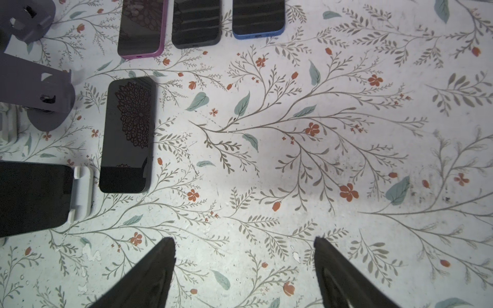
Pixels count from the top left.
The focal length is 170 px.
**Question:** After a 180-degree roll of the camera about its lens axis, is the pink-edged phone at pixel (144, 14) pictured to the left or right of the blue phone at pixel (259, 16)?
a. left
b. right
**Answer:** b.

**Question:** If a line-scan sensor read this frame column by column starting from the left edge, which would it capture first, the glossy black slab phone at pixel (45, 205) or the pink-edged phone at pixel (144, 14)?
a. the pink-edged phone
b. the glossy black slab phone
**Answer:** b.

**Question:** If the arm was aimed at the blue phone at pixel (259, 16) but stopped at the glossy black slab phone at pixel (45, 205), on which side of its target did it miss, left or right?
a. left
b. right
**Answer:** a.

